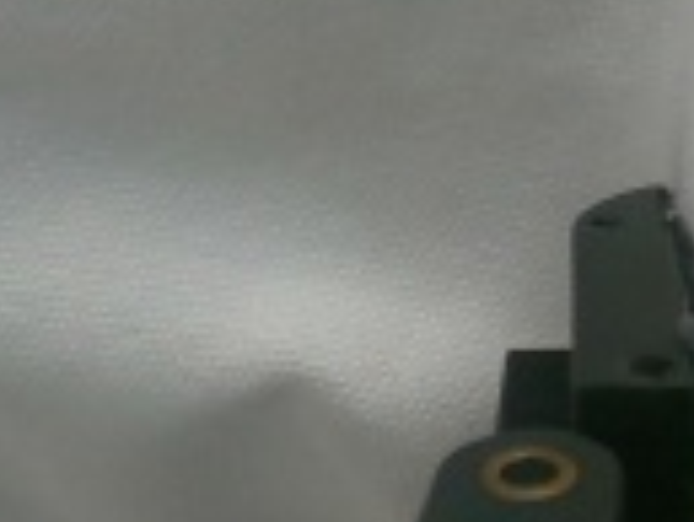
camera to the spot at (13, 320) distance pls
142 mm
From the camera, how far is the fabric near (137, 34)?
129 mm
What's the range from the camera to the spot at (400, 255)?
131 mm
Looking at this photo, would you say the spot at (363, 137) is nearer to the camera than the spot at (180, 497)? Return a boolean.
True
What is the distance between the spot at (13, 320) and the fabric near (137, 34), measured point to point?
36 mm
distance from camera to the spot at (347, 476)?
136 mm
